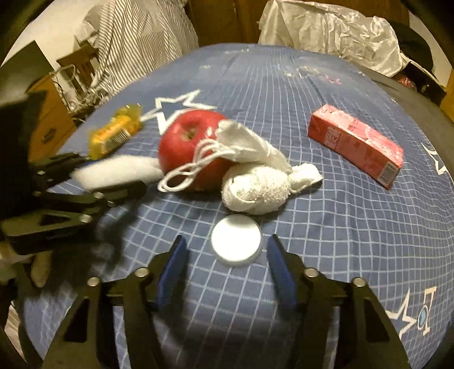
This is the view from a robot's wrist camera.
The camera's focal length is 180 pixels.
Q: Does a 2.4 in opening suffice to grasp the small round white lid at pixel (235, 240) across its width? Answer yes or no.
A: yes
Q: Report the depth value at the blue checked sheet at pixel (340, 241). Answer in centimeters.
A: roughly 11.5 cm
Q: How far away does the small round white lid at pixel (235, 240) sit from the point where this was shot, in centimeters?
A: roughly 11.8 cm
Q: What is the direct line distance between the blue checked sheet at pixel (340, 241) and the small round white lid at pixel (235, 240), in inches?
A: roughly 3.4 in
